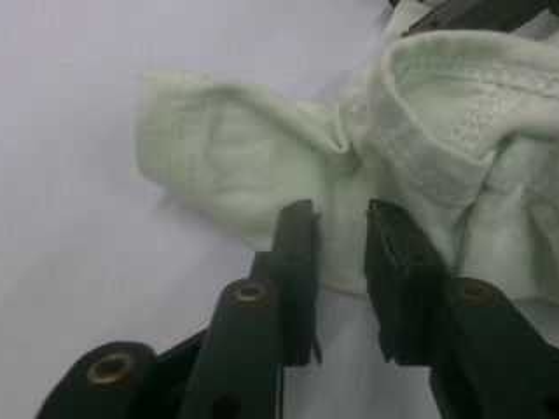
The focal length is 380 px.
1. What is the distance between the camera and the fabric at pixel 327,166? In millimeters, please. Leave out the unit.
98
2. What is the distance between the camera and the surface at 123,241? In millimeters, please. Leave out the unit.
115
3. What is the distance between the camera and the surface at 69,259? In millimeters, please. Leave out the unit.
113
